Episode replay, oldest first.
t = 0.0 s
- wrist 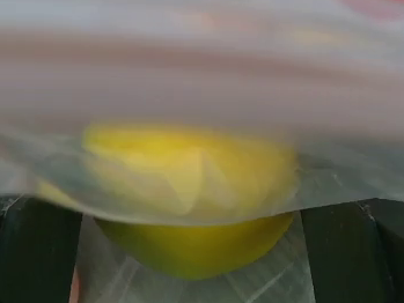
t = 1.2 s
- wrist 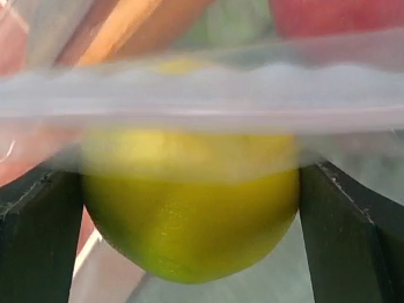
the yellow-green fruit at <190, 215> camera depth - 121 mm.
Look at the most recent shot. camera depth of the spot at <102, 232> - 137 mm.
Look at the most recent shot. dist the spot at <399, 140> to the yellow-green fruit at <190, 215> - 140 mm.
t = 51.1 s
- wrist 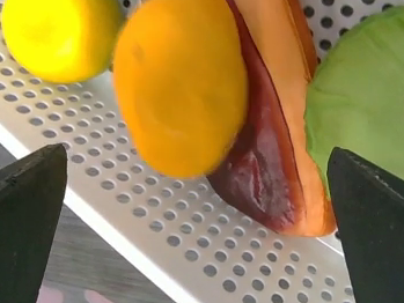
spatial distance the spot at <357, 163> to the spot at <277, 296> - 121 mm.
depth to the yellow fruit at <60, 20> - 248 mm.
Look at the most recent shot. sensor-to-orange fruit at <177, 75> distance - 199 mm.
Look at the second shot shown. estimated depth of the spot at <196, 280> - 133 mm.
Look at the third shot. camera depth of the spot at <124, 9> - 281 mm.
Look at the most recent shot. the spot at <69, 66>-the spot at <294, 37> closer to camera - The spot at <294, 37>.
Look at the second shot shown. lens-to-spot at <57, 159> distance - 118 mm.
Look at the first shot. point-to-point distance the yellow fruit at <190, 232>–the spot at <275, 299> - 64 mm.
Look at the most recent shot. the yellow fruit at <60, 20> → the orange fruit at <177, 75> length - 93 mm.
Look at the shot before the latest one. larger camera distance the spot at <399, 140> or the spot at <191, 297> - The spot at <191, 297>.
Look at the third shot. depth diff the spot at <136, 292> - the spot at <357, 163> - 208 mm.
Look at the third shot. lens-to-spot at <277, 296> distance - 228 mm.
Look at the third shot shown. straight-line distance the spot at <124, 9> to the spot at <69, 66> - 55 mm.
